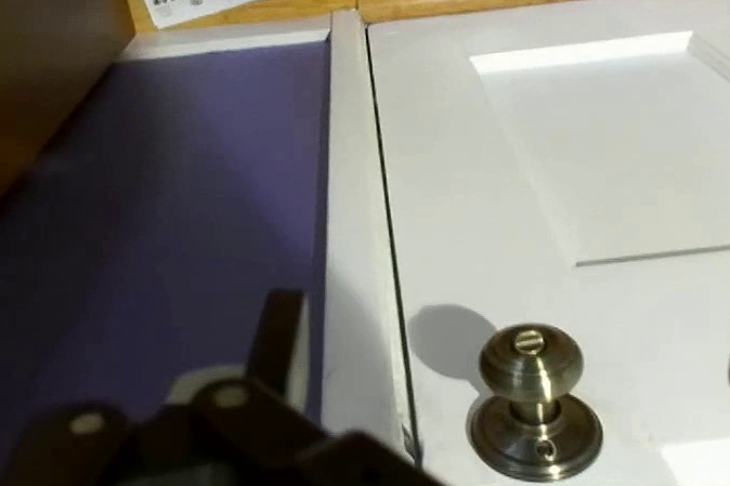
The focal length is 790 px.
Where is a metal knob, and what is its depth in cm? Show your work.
Position in the image: (533, 428)
Edge pixels: (508, 327), (548, 480)
Size in the image = sqrt((548 - 508)^2 + (480 - 327)^2) = 158 px
Real size: about 7.8 cm
Depth = focal length * real size / size in the image = 790 * 7.8 / 158 = 39.0 cm
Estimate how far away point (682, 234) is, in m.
0.588
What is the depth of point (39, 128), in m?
0.835
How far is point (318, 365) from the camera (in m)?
0.477
